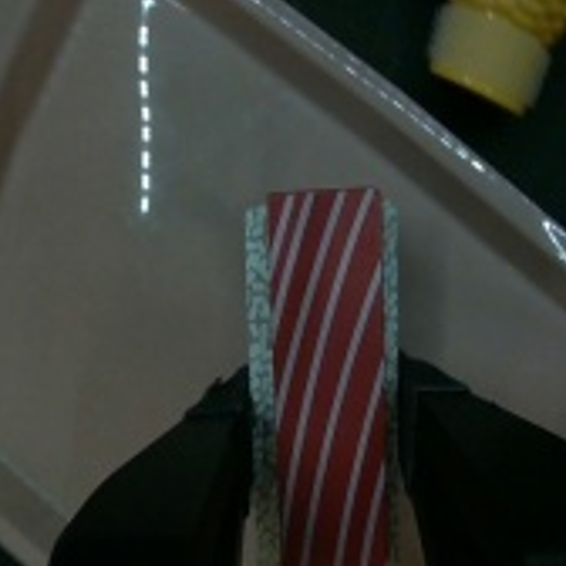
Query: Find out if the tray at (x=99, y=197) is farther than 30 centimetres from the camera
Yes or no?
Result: no
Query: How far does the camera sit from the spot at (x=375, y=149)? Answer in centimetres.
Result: Depth: 15.3 centimetres.
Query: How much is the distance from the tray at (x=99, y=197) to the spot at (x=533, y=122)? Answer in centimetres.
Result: Roughly 13.1 centimetres in a straight line.
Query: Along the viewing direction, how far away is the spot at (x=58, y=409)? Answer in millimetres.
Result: The depth is 178 millimetres.
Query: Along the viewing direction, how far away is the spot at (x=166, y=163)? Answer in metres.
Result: 0.165 metres.
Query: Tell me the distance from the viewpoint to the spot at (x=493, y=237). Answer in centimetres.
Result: Around 14.7 centimetres.
